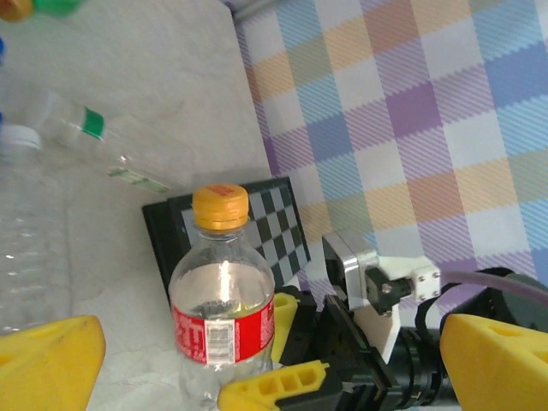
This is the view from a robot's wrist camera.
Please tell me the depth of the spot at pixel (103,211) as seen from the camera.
Roughly 34.2 centimeters from the viewpoint.

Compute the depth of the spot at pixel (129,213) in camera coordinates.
It's about 37.2 centimeters away.

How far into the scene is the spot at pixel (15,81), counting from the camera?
The depth is 29.3 centimeters.

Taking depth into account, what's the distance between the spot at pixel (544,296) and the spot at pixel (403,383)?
Roughly 10.6 centimeters.

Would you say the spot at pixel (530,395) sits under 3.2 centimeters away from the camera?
no

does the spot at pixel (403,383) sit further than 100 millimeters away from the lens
yes

